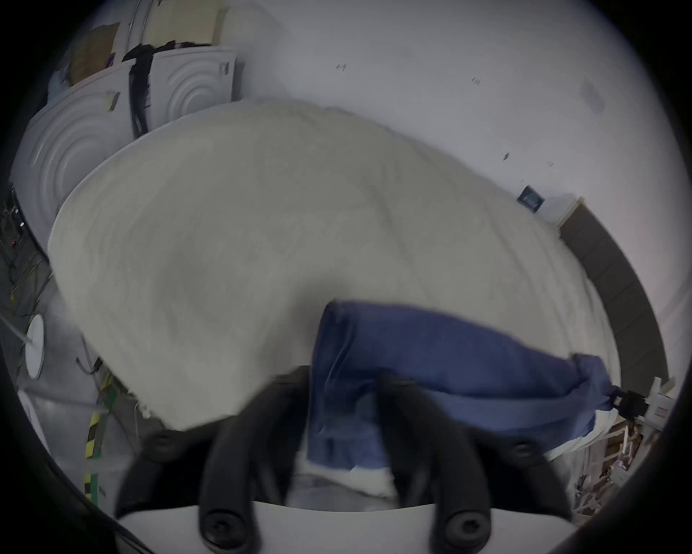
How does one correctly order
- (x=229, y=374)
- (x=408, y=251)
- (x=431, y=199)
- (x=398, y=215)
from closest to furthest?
1. (x=229, y=374)
2. (x=408, y=251)
3. (x=398, y=215)
4. (x=431, y=199)

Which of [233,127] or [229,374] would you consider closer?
[229,374]

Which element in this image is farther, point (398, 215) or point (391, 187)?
point (391, 187)

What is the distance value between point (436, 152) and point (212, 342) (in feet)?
3.20

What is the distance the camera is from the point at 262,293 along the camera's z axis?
0.17m

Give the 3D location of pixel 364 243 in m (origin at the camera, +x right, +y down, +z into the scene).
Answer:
(0.022, -0.041, 0.240)

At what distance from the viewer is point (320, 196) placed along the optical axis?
0.897 feet

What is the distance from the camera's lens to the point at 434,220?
320 millimetres

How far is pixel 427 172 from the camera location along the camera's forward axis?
0.47 metres

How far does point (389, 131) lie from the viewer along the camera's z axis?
28.05 inches

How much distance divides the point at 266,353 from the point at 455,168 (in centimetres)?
84.2

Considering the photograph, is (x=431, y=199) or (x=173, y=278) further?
(x=431, y=199)

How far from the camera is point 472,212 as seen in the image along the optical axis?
40.1 cm

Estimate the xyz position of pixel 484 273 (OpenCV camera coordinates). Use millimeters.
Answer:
(219, -7, 278)

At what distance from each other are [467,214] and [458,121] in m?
0.79

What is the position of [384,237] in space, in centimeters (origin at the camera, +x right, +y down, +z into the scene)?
(4.9, -5.2, 25.4)

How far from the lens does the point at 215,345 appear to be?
13.5 cm

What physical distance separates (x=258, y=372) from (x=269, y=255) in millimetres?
112

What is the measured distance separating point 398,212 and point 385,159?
22.7 cm

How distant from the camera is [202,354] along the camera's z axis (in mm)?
128

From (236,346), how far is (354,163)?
0.37 meters

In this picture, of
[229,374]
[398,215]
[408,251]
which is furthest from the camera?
[398,215]

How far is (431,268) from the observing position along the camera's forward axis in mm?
246
